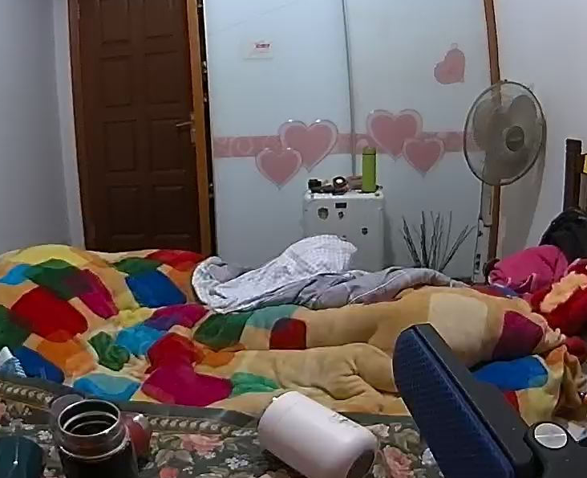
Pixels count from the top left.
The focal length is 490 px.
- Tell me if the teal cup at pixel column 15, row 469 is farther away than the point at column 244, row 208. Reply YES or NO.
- NO
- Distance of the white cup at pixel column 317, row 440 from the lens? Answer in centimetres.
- 53.4 centimetres
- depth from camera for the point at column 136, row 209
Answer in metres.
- 3.103 metres
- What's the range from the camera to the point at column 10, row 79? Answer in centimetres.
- 225.3 centimetres
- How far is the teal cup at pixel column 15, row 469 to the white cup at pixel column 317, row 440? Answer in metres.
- 0.347 metres
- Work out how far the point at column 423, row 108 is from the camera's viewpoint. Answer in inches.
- 94.2 inches
